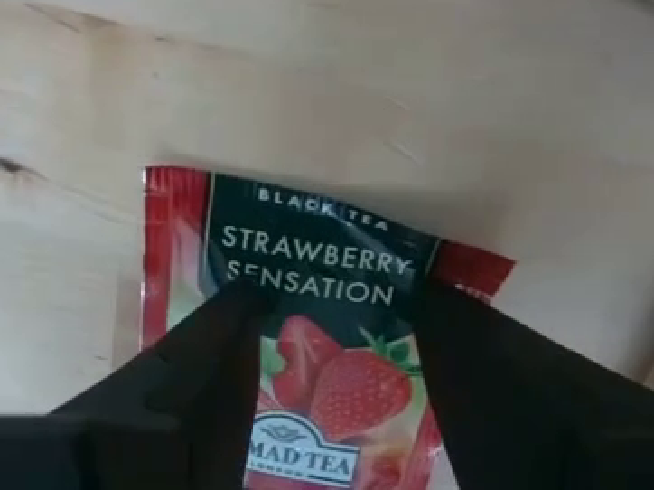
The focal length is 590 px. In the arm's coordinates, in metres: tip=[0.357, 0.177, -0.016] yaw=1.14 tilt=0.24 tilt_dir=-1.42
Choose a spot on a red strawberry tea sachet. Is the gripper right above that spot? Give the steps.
Red strawberry tea sachet: pixel (309, 342)
Going straight down, the gripper lands at: (340, 294)
Error right in the picture: about -0.004 m
Error up in the picture: about -0.004 m
Picture right, in the arm's axes = (cos(yaw), sin(yaw)) = (cos(1.14), sin(1.14)) = (0.418, 0.909)
Picture up, in the arm's axes = (-sin(yaw), cos(yaw)) = (-0.909, 0.418)
Move = error right * picture right + error up * picture up = -0.004 * (0.418, 0.909) + (-0.004) * (-0.909, 0.418) = (0.002, -0.005) m
New position = tip + move = (0.357, 0.177) + (0.002, -0.005) = (0.359, 0.172) m
Distance to move = sqrt(0.002^2 + (-0.005)^2) = 0.005 m
Lined up (within 0.02 m)? 0.005 < 0.02, so yes
